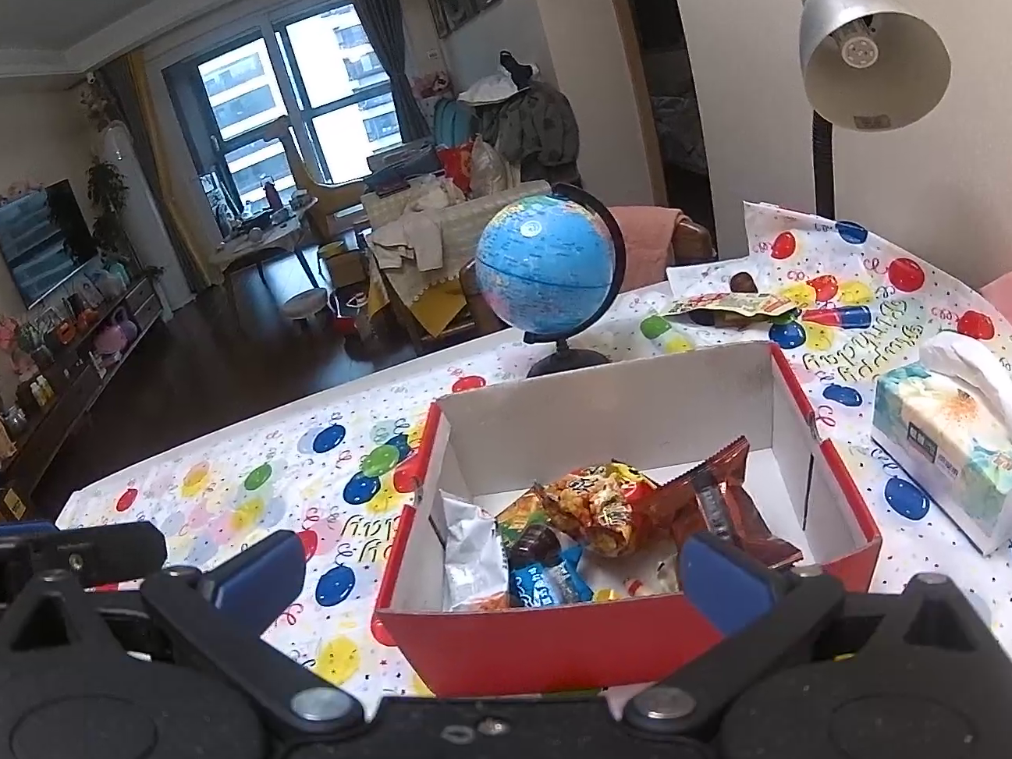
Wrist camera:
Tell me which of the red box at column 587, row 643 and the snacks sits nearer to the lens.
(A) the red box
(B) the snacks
A
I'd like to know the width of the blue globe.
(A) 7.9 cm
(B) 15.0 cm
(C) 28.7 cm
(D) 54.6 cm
B
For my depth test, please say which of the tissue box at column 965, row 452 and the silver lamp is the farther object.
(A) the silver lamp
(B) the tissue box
A
